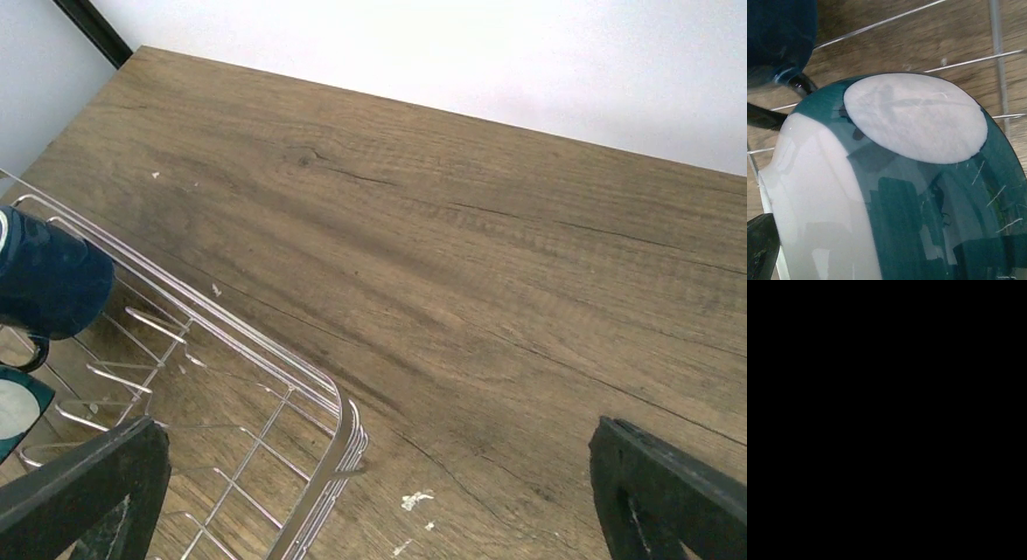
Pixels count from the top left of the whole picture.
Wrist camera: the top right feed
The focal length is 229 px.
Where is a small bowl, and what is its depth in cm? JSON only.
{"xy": [918, 175], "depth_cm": 6.4}
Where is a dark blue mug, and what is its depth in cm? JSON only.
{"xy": [749, 40], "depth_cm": 10.0}
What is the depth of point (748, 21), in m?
0.096
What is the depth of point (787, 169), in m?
0.075
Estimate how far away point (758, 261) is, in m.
0.081
